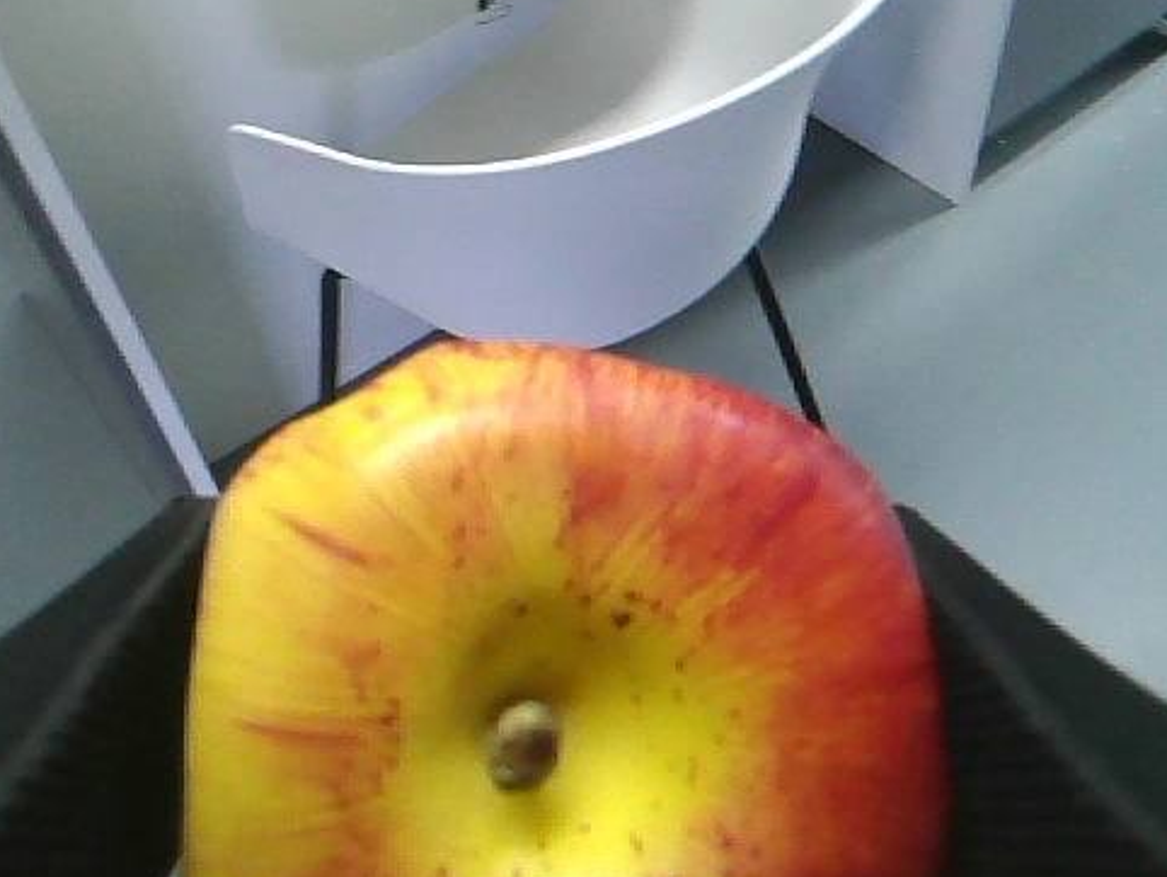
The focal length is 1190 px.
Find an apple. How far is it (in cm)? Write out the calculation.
Pixel: (565, 623)
Edge pixels: (199, 625), (926, 625)
Size in the image = 926 - 199 = 727 px
True size ≈ 5.8 cm
Distance = focal length × true size / size in the image = 1190 × 5.8 / 727 = 9.5 cm
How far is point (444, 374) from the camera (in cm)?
10.6
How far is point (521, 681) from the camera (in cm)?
9.7
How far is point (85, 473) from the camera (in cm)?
149.7
